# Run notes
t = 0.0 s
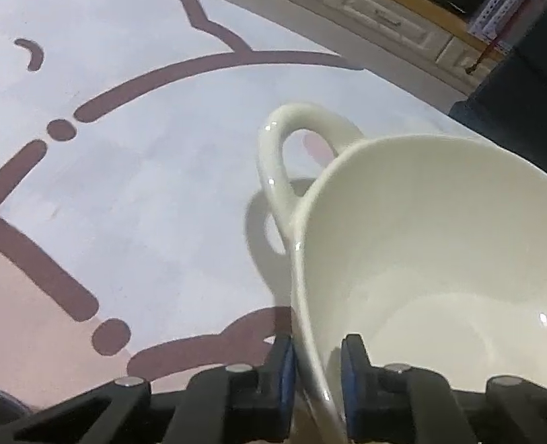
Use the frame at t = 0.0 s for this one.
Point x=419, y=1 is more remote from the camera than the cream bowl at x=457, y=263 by 145.3 cm.
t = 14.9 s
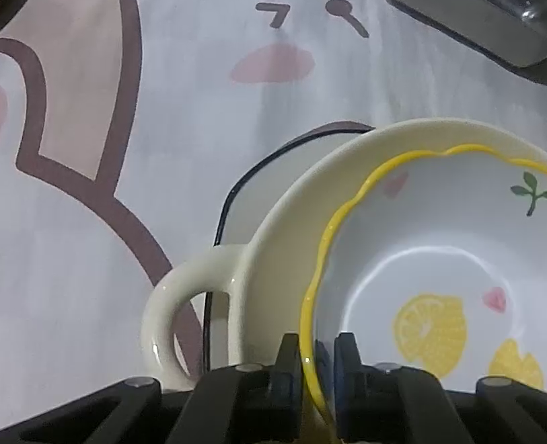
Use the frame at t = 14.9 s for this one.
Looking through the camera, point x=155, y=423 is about 8.9 cm away.
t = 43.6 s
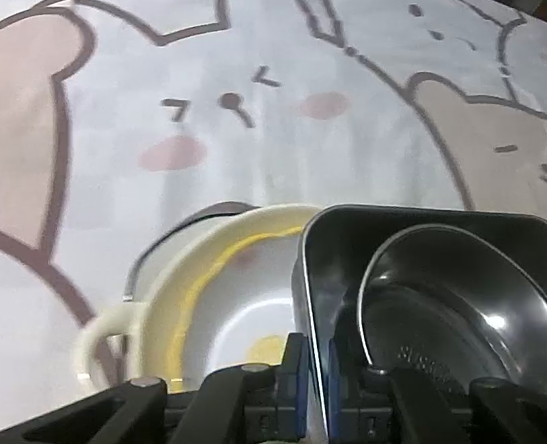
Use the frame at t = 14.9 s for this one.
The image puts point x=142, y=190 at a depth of 23.0 cm.
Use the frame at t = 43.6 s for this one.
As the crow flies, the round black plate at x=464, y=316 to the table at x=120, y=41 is 34.7 cm.
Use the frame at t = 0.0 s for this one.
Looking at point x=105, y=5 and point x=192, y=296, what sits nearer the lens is point x=192, y=296.
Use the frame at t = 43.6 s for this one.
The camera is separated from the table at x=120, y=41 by 39.3 cm.
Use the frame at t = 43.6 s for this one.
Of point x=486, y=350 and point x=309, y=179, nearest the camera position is point x=486, y=350.
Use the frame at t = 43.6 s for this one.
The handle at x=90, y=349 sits 20.1 cm from the camera.
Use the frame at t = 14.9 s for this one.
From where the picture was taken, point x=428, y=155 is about 17.8 cm away.
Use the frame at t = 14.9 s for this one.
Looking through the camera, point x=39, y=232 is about 21.4 cm away.
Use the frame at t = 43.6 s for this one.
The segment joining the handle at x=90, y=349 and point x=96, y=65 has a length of 25.5 cm.
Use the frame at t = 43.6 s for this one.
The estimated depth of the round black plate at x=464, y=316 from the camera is 19.3 cm.
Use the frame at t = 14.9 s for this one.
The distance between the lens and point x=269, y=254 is 15.7 cm.
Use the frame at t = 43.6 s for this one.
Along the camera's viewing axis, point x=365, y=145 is 40.4 cm out.
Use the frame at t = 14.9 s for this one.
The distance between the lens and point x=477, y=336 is 18.1 cm.
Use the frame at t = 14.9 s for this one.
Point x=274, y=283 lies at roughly 15.6 cm from the camera.
